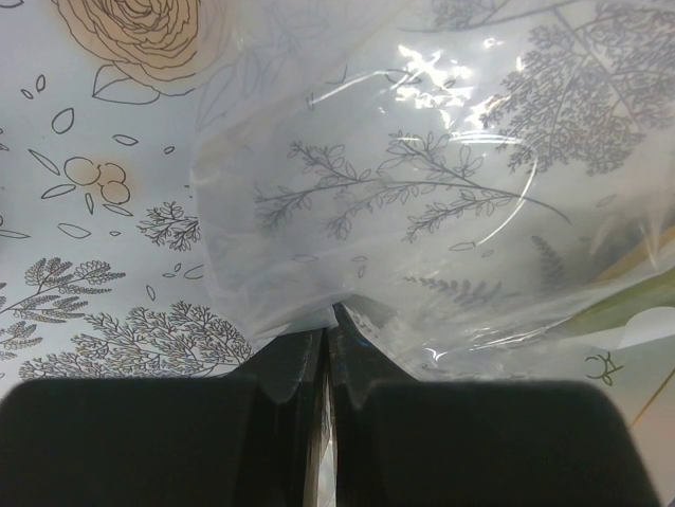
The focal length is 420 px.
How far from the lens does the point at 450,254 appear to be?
137mm

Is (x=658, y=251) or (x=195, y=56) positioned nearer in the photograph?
(x=195, y=56)

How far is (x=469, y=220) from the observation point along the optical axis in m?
0.128

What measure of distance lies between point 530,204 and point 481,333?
0.061 meters

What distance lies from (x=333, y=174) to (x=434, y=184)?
0.029m

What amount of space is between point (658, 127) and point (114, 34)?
13.7cm

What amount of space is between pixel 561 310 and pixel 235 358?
5.07 inches

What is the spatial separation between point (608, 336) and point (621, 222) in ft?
0.196

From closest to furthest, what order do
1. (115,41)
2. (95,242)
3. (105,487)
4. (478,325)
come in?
1. (105,487)
2. (115,41)
3. (95,242)
4. (478,325)

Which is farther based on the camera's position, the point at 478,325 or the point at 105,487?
the point at 478,325

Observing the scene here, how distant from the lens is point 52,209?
0.119m

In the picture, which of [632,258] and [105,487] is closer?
[105,487]

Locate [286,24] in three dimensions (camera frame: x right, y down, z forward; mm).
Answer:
(-11, -51, 91)

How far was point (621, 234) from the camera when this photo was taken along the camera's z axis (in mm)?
134

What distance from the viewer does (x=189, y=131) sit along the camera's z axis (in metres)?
0.106

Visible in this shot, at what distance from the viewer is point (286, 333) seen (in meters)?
0.105

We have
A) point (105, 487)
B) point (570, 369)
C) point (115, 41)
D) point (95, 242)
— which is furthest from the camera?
point (570, 369)

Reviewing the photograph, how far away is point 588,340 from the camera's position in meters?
0.170

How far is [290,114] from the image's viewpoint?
10.4cm

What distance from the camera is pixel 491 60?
98 mm

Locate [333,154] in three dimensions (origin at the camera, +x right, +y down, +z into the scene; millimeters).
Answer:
(-1, -27, 111)

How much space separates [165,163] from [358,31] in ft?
0.198

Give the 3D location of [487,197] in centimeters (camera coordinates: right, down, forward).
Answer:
(4.4, -1.6, 12.2)
